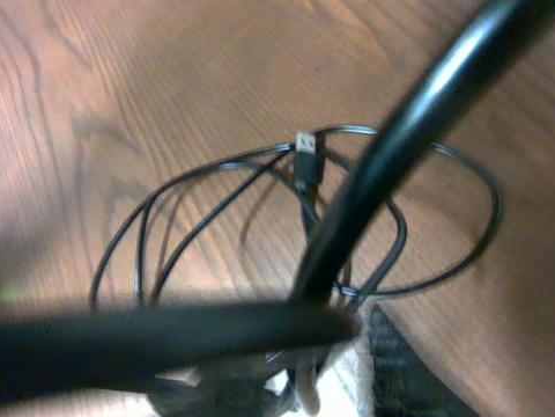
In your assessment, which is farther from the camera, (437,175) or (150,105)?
(150,105)

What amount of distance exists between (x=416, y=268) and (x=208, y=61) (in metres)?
0.241

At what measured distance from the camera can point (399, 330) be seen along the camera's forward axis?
0.188 m

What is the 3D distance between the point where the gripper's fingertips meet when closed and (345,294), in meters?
0.116

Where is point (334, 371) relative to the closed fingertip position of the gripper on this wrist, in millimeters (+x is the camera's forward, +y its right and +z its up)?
(100, 22, -51)

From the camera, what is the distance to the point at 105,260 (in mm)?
291

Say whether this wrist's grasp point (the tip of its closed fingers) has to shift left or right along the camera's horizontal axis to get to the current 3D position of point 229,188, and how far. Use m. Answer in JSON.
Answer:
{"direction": "left", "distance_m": 0.041}

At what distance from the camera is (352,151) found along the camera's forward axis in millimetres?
235

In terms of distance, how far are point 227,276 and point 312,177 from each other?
0.083 metres

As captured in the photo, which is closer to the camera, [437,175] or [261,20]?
[437,175]

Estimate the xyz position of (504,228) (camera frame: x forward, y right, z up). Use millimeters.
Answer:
(183, 117, -10)

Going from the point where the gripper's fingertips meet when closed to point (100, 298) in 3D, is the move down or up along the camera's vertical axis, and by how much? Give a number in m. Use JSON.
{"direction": "down", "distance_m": 0.030}

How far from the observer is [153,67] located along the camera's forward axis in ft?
1.155

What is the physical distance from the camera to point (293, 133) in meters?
0.260

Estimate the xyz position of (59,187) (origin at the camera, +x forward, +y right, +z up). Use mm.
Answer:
(346, -191, 19)

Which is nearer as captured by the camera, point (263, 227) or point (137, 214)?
point (263, 227)

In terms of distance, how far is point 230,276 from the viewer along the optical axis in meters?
0.242

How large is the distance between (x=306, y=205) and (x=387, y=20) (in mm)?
147

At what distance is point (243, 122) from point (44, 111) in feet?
0.802

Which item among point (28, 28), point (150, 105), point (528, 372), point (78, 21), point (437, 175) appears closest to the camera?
point (528, 372)

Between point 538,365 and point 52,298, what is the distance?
12.67 inches

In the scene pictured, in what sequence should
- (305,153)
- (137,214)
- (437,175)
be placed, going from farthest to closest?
(137,214)
(305,153)
(437,175)

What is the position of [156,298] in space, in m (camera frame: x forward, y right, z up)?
(0.260, -0.081, -0.060)

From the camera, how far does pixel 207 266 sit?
0.251m

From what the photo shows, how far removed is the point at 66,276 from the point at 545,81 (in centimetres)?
35.4

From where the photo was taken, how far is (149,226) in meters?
0.285

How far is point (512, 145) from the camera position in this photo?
0.640 ft
